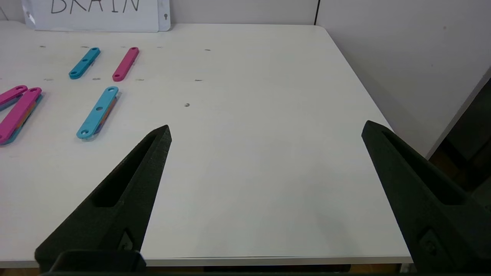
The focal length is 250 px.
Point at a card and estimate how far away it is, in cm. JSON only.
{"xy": [96, 13], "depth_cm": 59.1}
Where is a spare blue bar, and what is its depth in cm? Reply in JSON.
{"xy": [84, 62], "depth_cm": 46.5}
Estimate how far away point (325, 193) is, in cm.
27.2
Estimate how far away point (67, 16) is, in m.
0.591
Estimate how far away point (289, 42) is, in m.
0.577
